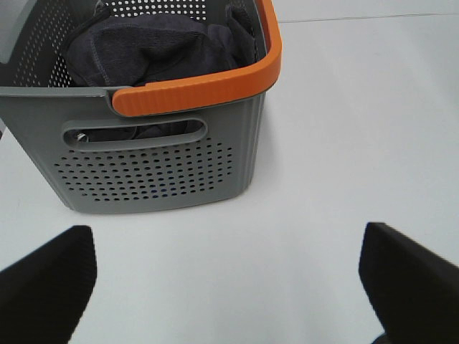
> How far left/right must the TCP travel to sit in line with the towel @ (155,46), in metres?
That's 0.082 metres left.
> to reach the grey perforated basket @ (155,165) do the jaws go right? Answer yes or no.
no
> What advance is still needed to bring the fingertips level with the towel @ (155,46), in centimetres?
Something like 34.3 centimetres.
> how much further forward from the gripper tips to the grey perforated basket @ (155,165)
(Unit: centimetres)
I'd say 21.6 centimetres.
